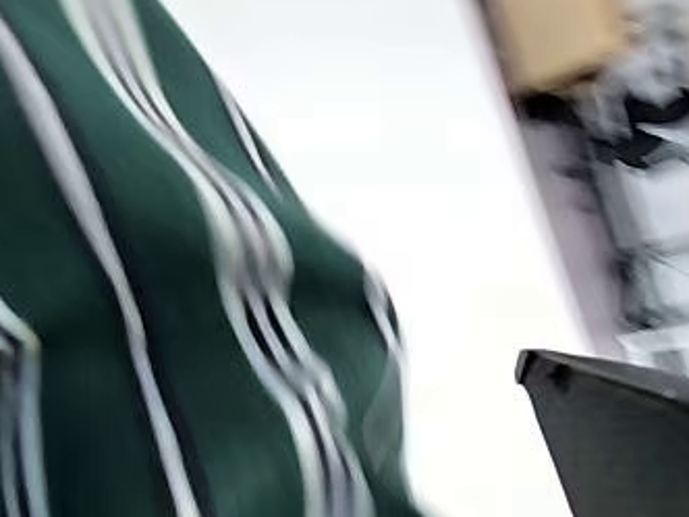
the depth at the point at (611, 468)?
7.9 cm from the camera.
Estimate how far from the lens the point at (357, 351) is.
The camera is 11.4 cm from the point at (357, 351).
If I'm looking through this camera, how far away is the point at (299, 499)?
I'd say 9.8 cm.
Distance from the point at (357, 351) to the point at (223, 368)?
2.9 cm
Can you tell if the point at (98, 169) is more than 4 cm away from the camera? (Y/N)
Y.
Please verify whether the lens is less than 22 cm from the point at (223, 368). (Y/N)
Y.
